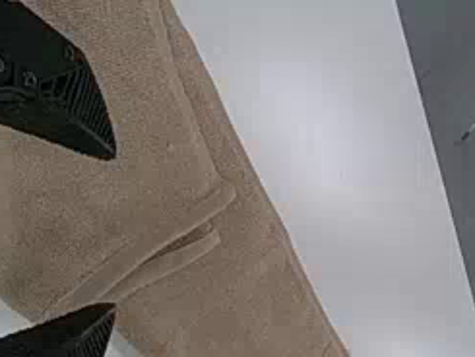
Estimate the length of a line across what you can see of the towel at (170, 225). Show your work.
Physical span: about 20.6 cm
Opposite edges: (10, 306), (258, 181)
Span in pixels = sqrt((258 - 10)^2 + (306 - 181)^2) = 278 px
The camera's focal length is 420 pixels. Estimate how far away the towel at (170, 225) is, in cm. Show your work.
Depth = focal length * physical span / span in pixels = 420 * 20.6 / 278 = 31.1 cm
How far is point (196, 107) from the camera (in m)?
0.321
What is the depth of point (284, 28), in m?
0.351
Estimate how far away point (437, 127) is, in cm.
185.8
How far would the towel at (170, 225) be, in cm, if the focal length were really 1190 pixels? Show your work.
Depth = focal length * physical span / span in pixels = 1190 * 20.6 / 278 = 88.2 cm
